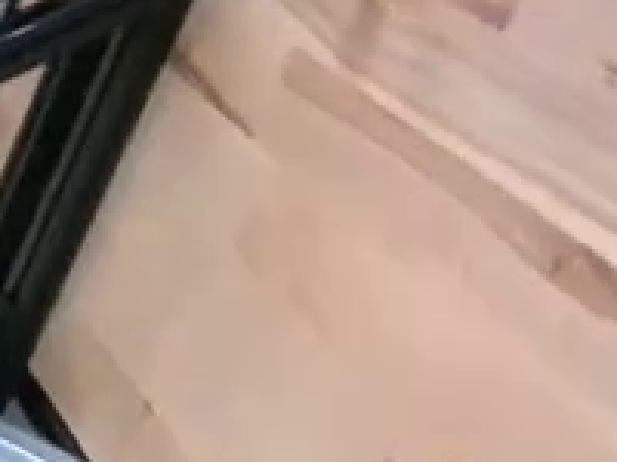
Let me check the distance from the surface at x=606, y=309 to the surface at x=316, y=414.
Best guess: 12.6 centimeters.
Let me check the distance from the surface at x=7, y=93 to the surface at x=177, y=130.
Best guess: 16.1 centimeters.
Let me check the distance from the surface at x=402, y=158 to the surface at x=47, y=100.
Best guess: 23.5 centimeters.
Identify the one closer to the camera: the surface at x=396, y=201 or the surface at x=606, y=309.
Should be the surface at x=606, y=309.
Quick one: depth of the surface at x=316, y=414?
The camera is 39.0 centimeters from the surface at x=316, y=414.
